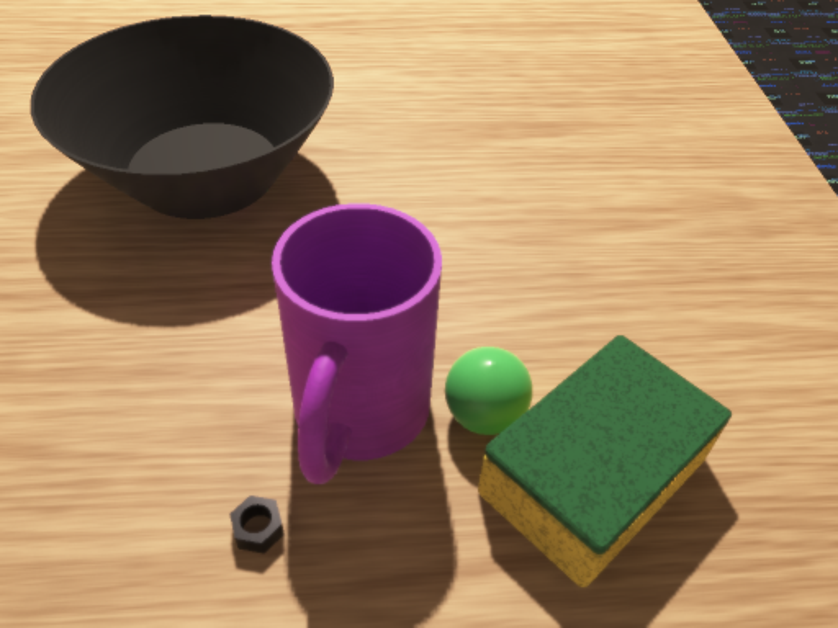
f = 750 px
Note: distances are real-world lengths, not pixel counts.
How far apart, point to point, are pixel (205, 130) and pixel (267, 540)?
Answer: 29.4 cm
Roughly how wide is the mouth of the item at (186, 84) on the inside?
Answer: 16.1 cm
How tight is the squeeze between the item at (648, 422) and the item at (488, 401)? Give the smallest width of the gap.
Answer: 0.5 cm
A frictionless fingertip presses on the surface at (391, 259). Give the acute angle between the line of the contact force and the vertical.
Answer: 90 degrees
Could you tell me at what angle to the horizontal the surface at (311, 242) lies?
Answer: 90 degrees
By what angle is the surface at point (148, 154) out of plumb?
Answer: 89 degrees
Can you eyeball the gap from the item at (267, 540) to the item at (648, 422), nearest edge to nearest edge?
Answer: 8.4 cm
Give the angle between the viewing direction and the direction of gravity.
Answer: 42 degrees
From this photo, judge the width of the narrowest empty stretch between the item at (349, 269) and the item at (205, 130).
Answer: 8.6 cm
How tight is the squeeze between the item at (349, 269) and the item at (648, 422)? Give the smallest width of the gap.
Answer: 3.8 cm
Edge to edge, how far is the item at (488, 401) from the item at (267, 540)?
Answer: 8.4 cm
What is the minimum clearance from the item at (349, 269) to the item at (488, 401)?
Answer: 0.6 cm
